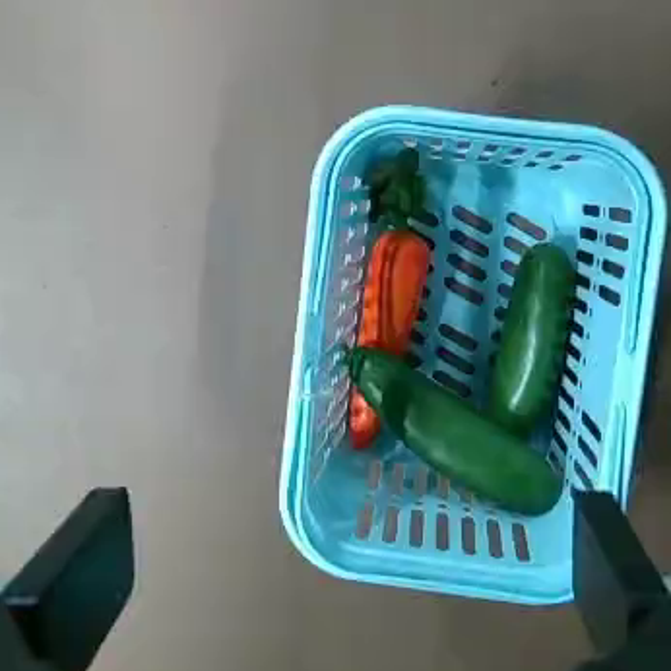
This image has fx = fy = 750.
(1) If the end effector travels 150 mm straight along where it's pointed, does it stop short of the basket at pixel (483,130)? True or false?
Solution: true
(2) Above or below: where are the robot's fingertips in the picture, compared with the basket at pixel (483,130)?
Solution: below
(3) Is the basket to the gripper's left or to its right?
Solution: right
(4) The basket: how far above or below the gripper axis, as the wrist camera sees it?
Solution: up 81 mm
